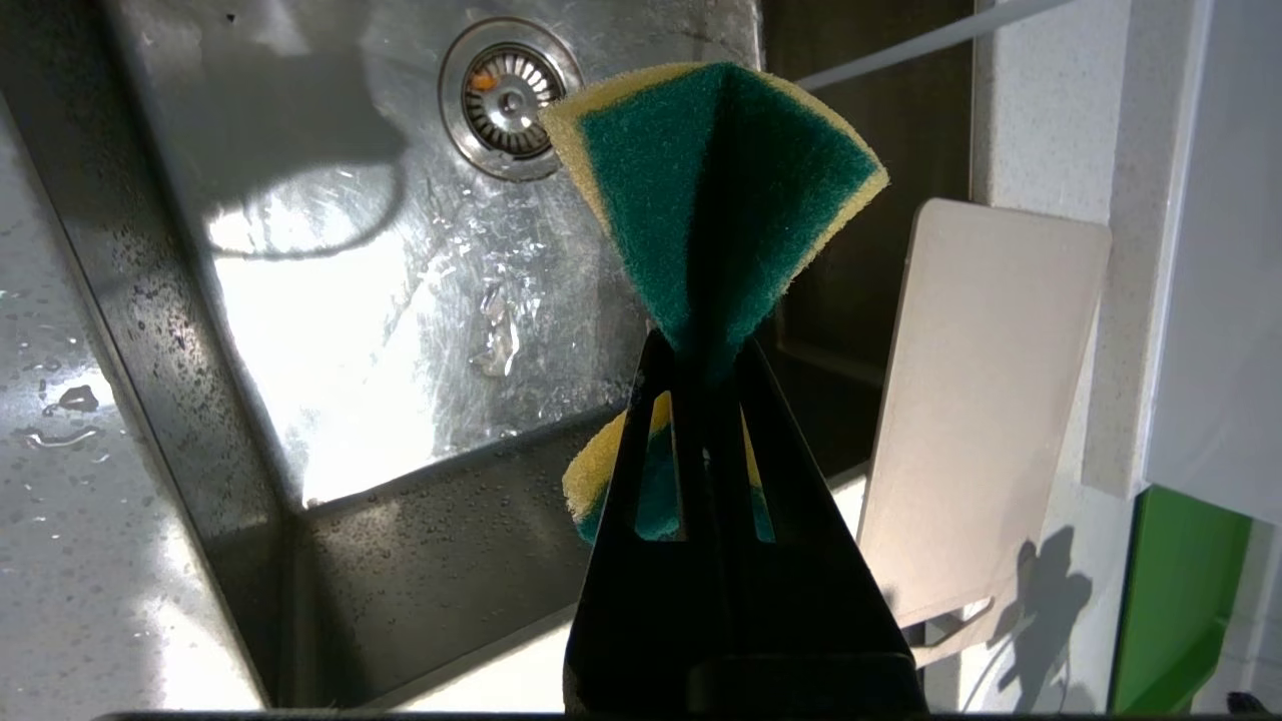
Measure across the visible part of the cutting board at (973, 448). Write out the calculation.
Physical size: about 36.6 cm
Edges: (936, 659), (1016, 211)
Size in the image = sqrt((1016 - 936)^2 + (659 - 211)^2) = 455 px
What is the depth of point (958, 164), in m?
0.47
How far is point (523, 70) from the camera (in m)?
0.49
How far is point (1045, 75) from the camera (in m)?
0.45
